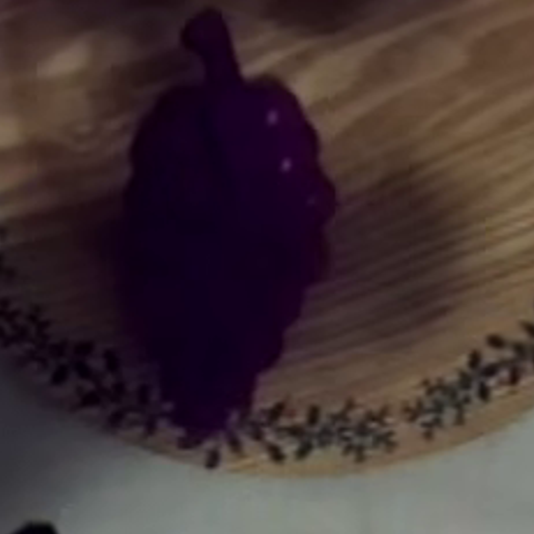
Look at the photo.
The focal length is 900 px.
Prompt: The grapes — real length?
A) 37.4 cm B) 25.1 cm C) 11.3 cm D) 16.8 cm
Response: C)

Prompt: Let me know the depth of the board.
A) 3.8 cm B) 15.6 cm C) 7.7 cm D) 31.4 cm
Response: D)

